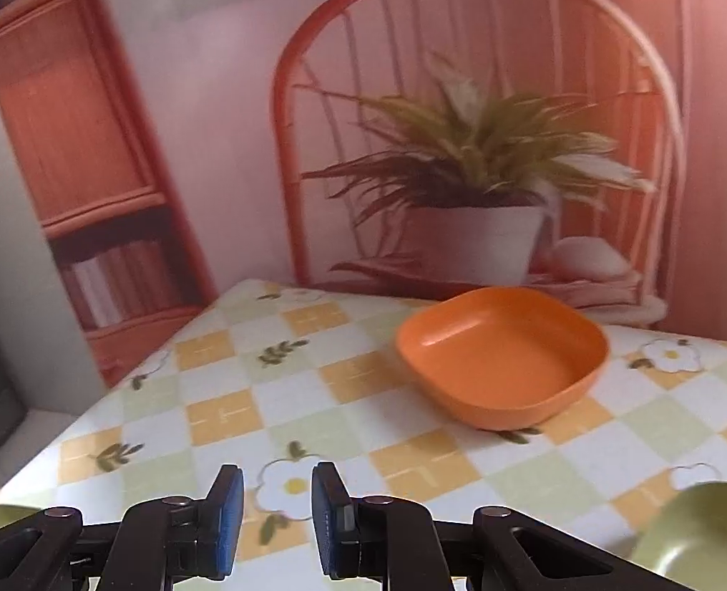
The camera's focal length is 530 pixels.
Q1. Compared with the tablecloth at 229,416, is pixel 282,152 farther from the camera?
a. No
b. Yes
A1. b

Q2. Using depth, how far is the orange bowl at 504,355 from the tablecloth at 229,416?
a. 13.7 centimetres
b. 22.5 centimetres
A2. b

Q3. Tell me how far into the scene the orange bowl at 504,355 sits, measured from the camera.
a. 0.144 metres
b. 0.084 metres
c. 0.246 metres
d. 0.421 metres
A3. d

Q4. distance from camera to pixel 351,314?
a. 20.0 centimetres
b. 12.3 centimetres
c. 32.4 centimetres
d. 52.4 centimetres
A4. d

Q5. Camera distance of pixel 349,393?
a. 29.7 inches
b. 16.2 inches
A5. b

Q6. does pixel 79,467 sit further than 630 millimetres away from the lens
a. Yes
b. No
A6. b

